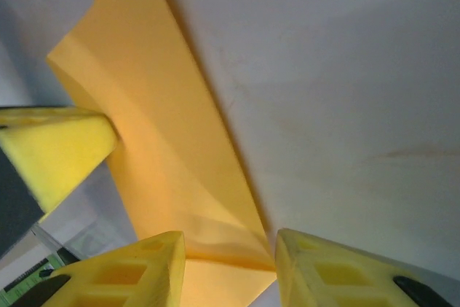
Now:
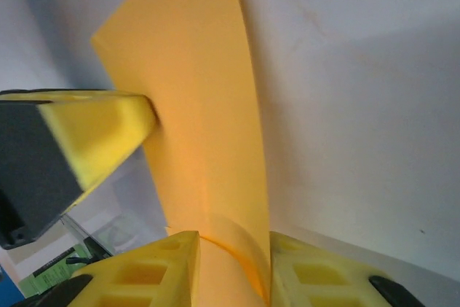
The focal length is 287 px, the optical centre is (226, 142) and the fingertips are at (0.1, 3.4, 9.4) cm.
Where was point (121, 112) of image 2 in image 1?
[81, 132]
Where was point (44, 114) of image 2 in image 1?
[0, 141]
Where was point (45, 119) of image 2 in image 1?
[1, 146]
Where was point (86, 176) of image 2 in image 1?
[46, 198]
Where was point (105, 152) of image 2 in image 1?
[66, 172]
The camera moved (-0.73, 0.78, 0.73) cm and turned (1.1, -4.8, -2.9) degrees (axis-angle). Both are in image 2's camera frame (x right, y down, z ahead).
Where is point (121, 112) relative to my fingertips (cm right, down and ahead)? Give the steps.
Match in image 1: (81, 132)
Lens distortion: small
Corrected for the turn = (81, 132) rotated by (-1.1, 4.8, 2.9) degrees = (111, 131)
Disparity in y = 131 - 112 = 19 px
Pixels from centre = 131 - 142 = -11 px
Depth = (focal length * move down - pixels from centre * move ahead) / disparity = (287 * 0.78 - (-11) * 0.73) / 19 = (223.86 - (-8.03)) / 19 = 231.89 / 19 = 12.2 cm
Right of the camera = (x - centre x) * depth / focal length = (121 - 226) * 12.2 / 287 = -4.5 cm
Down from the camera = (y - centre y) * depth / focal length = (112 - 142) * 12.2 / 287 = -1.3 cm
Offset = (right, down, depth) - fingertips = (-4.5, -1.3, 12.2) - (0.1, 3.4, 9.4) = (-4.6, -4.7, 2.8) cm
Between the fingers? no
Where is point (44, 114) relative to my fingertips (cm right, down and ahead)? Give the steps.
Match in image 1: (0, 141)
Lens distortion: small
Corrected for the turn = (0, 141) rotated by (-1.1, 4.8, 2.9) degrees = (37, 136)
Disparity in y = 136 - 114 = 22 px
Pixels from centre = 136 - 142 = -6 px
Depth = (focal length * move down - pixels from centre * move ahead) / disparity = (287 * 0.78 - (-6) * 0.73) / 22 = (223.86 - (-4.38)) / 22 = 228.24 / 22 = 10.4 cm
Right of the camera = (x - centre x) * depth / focal length = (44 - 226) * 10.4 / 287 = -6.6 cm
Down from the camera = (y - centre y) * depth / focal length = (114 - 142) * 10.4 / 287 = -1.0 cm
Offset = (right, down, depth) - fingertips = (-6.6, -1.0, 10.4) - (0.1, 3.4, 9.4) = (-6.7, -4.4, 1.0) cm
Between the fingers? no
